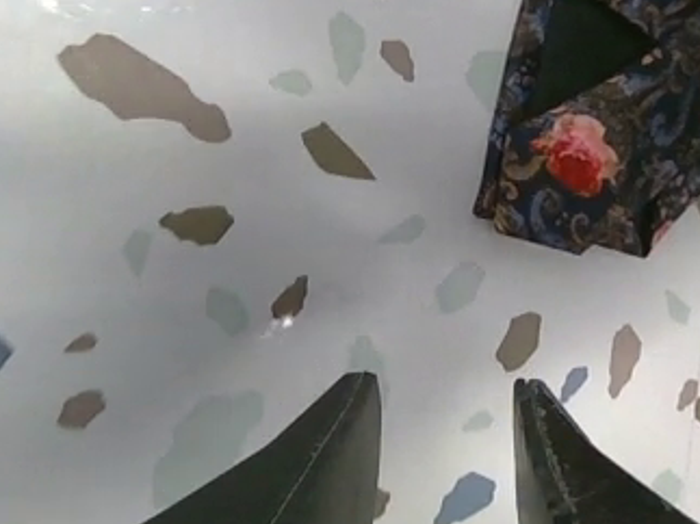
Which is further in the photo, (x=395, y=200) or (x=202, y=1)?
(x=395, y=200)

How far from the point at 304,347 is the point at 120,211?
4.7 centimetres

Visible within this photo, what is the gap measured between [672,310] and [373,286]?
0.331 feet

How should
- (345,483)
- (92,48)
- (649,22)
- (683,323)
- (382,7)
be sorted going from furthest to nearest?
(683,323)
(649,22)
(382,7)
(92,48)
(345,483)

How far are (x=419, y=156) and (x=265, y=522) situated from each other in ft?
0.37

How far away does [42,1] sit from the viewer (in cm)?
14.7

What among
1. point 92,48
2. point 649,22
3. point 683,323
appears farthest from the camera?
point 683,323

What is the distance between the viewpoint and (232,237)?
0.559ft

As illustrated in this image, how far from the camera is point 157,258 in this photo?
0.16 m

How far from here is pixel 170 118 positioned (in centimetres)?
16.0

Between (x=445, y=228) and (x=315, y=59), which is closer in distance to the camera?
(x=315, y=59)

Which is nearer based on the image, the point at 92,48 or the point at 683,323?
the point at 92,48

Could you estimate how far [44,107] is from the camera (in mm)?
151

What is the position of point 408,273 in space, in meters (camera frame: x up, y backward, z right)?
(-0.003, -0.190, 0.013)

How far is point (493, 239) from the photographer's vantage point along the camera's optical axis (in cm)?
19.9

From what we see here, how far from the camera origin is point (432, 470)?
0.20 meters

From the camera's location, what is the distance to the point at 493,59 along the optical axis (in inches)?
7.45

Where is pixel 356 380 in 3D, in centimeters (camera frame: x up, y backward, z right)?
(-2.0, -14.2, 0.1)

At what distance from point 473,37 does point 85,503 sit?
123mm

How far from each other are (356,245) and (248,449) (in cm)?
4.8

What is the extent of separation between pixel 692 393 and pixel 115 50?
18.8 centimetres

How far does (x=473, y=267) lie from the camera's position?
0.651 ft

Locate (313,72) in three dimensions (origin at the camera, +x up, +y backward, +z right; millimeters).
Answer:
(38, -171, -7)
